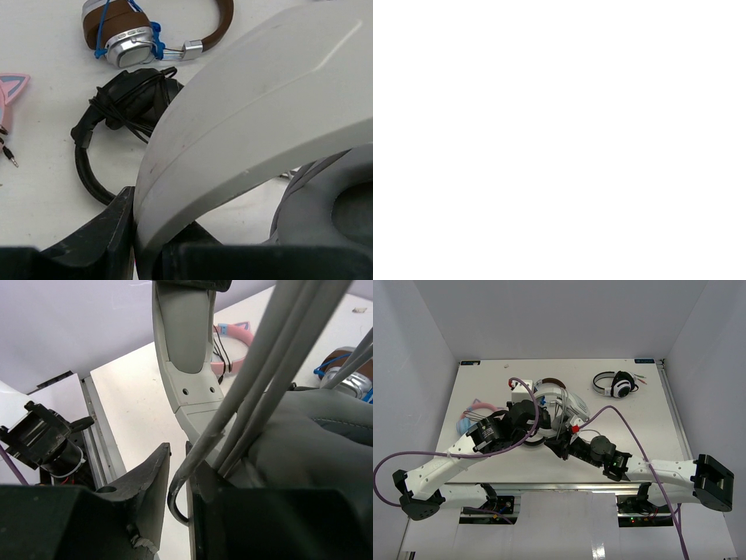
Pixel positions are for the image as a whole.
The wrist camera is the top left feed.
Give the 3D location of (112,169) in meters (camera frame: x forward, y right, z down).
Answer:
(0.427, -0.103, 0.040)

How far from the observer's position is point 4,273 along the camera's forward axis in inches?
1.22

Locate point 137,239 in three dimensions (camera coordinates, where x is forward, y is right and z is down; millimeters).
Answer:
(96, -15, 31)

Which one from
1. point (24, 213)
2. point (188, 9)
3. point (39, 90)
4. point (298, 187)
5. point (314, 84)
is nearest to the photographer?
point (314, 84)

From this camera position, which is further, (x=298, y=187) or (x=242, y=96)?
(x=298, y=187)

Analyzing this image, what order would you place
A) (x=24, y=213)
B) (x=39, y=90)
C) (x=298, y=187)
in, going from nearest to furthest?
(x=298, y=187) → (x=24, y=213) → (x=39, y=90)

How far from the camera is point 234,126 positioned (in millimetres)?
74

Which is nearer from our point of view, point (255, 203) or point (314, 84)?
point (314, 84)

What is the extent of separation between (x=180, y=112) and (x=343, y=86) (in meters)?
0.05

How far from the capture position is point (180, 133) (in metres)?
0.09

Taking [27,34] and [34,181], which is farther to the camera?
[27,34]

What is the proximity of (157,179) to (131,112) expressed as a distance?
0.980ft

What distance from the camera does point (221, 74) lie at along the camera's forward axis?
0.09 meters

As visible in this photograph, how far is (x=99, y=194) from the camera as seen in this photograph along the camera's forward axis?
0.39 m

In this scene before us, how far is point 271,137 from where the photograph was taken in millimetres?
67

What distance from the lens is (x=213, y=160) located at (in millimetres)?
74

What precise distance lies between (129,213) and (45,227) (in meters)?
0.35

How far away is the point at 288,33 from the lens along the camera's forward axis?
8.1cm

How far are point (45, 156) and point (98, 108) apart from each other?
0.11 metres

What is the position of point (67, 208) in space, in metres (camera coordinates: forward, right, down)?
(0.408, -0.160, 0.093)

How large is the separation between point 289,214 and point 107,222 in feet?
0.40

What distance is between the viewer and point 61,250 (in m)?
0.07
